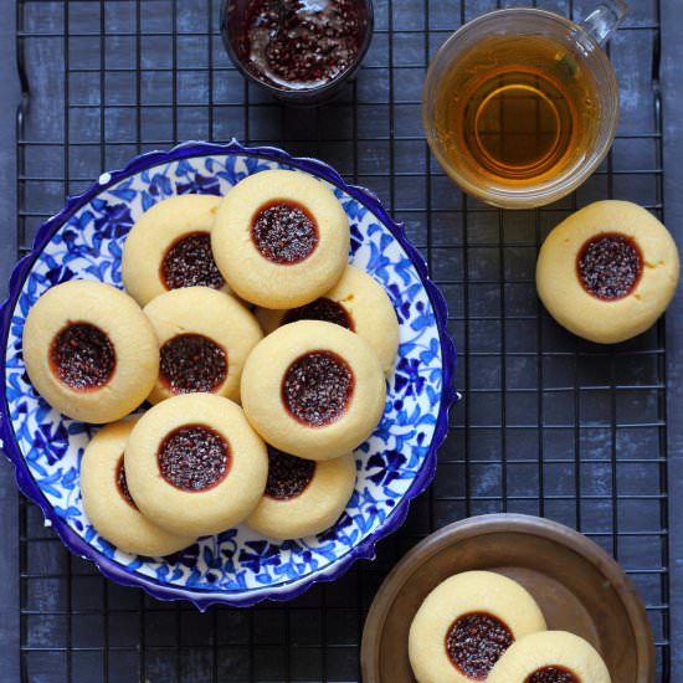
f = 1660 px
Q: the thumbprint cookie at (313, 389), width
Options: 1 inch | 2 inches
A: 2 inches
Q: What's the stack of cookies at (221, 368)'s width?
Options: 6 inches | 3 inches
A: 6 inches
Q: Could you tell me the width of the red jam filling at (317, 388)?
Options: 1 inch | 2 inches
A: 1 inch
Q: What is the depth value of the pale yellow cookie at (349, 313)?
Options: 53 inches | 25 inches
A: 25 inches
